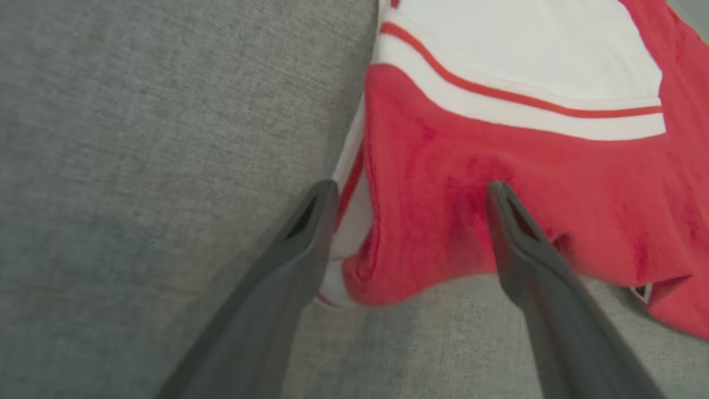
| camera range to the point at [177, 182] | 0.096 m |
| depth to the point at [205, 287] | 0.096 m |
| 3D distance between the point at [319, 281] and the point at [409, 188] | 0.038 m |
| Distance (the point at [205, 287], the point at [59, 118]) | 0.051 m |
| camera-to-point at [409, 188] distance | 0.108 m |
| the point at [319, 281] depth value | 0.090 m |
| the point at [240, 237] depth (from camera) | 0.100 m |
